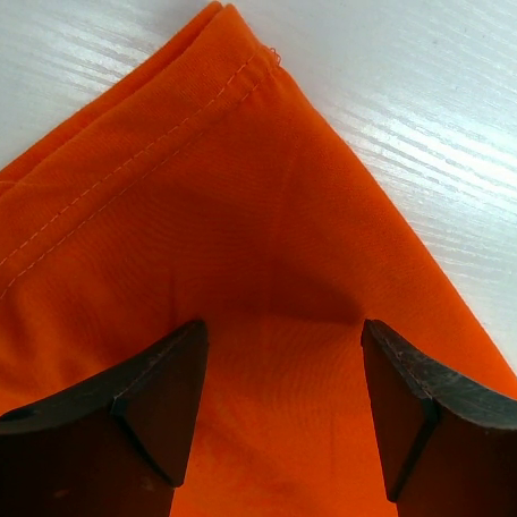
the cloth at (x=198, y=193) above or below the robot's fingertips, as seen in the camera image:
above
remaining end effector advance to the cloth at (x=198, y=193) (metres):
0.02
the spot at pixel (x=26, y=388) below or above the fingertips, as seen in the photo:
below
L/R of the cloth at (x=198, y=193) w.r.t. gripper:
left
